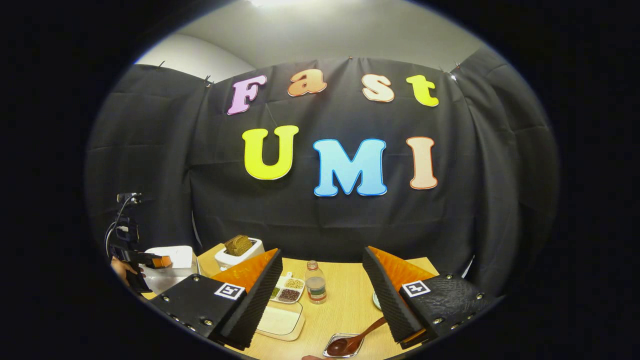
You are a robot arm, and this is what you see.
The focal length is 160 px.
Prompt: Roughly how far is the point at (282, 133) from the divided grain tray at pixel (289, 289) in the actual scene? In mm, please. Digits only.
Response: 840

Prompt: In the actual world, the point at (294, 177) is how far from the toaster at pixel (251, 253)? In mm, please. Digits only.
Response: 465

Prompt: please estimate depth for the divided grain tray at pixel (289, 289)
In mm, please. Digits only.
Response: 483

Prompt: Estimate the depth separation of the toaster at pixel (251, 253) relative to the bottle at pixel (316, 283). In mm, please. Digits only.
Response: 133

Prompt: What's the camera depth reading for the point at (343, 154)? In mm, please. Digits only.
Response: 792

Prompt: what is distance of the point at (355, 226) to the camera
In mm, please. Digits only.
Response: 770

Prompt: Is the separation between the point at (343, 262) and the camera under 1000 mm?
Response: yep

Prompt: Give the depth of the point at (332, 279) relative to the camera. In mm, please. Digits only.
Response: 553

